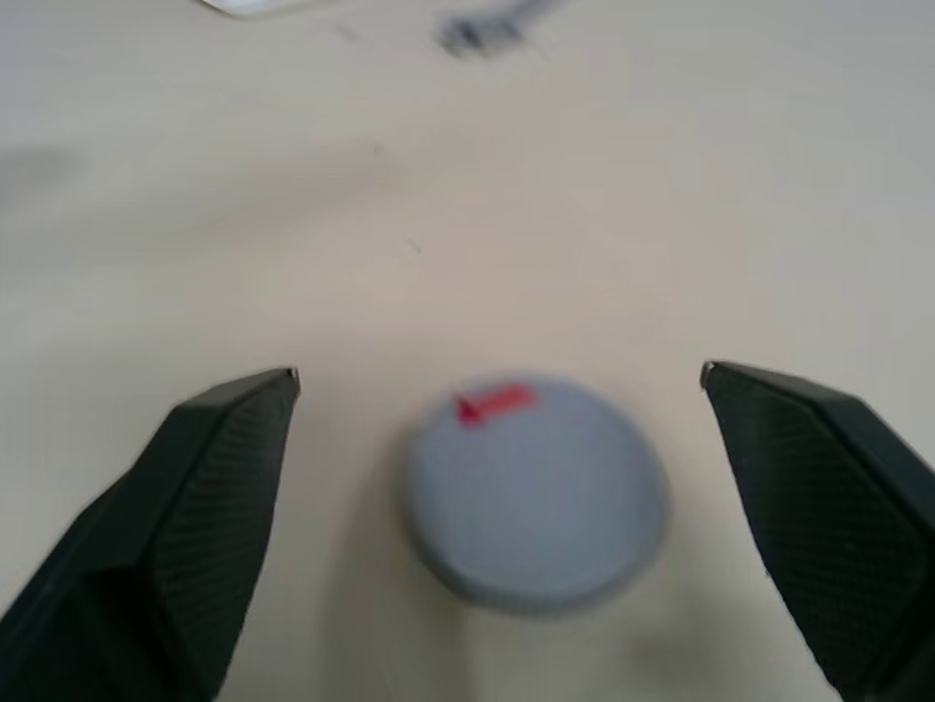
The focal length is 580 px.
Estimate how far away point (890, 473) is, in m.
0.062
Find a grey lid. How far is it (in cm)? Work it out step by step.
Position in the image: (536, 490)
Edge pixels: (408, 521), (660, 466)
Size in pixels = √((660 − 408)² + (521 − 466)²) = 258 px
Actual size ≈ 4.9 cm
Depth = focal length × actual size ÷ size in pixels = 580 × 4.9 ÷ 258 = 11.0 cm
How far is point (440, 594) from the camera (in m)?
0.103
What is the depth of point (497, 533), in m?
0.100
